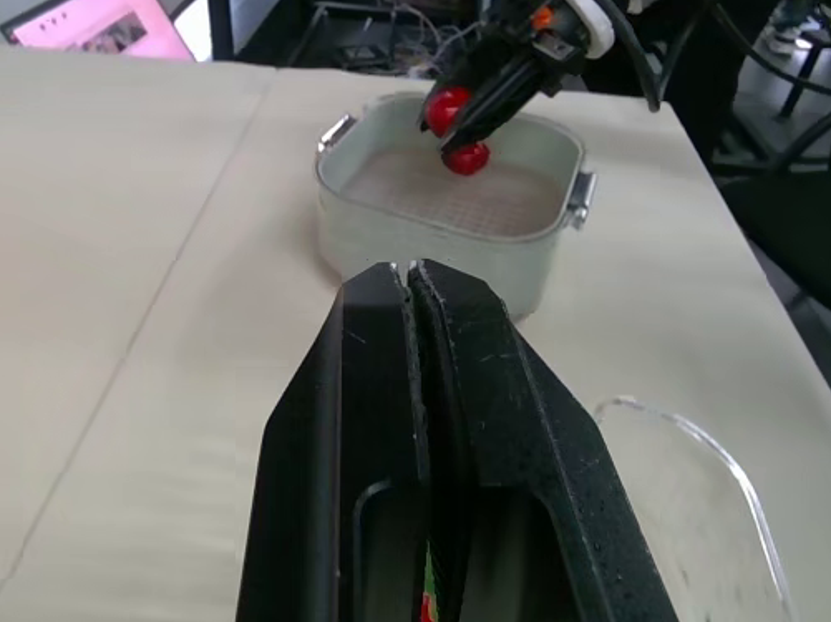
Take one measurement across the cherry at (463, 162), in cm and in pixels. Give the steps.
Real size ≈ 2.9 cm
Opposite edges: (449, 170), (489, 150)
Size in the image = √((489 - 449)² + (170 - 150)²) = 45 px
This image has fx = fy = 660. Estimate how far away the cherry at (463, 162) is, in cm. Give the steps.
Distance = focal length · real size / size in the image = 660 · 2.9 / 45 = 42.5 cm
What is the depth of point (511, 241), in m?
0.327
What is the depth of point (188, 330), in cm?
37.9
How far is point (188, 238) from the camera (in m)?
0.446
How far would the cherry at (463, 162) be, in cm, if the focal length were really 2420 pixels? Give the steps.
Distance = focal length · real size / size in the image = 2420 · 2.9 / 45 = 156.0 cm
